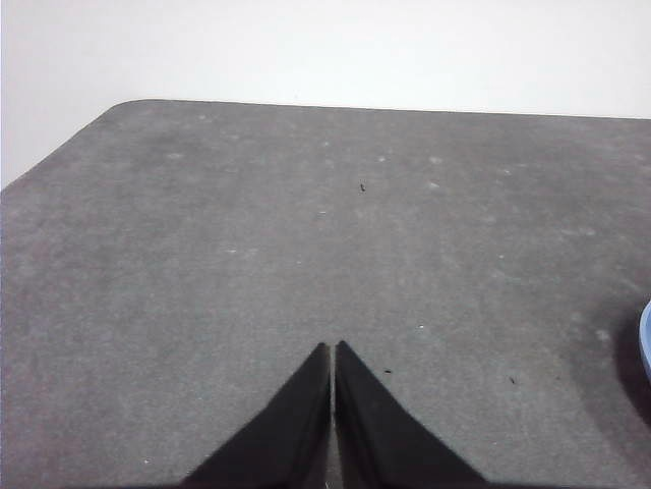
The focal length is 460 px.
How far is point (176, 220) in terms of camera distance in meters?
0.40

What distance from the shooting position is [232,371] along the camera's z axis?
26.7 cm

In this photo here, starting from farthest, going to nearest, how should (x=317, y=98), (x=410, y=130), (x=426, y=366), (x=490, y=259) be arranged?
1. (x=317, y=98)
2. (x=410, y=130)
3. (x=490, y=259)
4. (x=426, y=366)

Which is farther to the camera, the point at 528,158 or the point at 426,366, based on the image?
the point at 528,158

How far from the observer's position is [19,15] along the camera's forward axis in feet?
2.01

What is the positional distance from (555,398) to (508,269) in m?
0.12

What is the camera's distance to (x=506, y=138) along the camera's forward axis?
0.62 metres

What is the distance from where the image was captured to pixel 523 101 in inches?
28.02

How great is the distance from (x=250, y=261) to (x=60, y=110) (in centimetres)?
51.5

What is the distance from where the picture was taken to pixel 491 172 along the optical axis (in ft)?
1.72

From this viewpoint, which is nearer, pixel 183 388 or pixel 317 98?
pixel 183 388

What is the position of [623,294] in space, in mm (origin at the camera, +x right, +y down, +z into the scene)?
(215, 37, 344)

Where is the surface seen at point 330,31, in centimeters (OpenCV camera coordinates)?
(-0.5, -29.7, 64.5)

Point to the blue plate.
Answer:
[645,341]

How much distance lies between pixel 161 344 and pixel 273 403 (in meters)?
0.21

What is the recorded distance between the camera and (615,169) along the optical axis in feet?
1.80

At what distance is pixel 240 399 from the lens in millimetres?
251

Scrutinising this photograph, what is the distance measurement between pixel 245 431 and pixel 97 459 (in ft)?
0.60
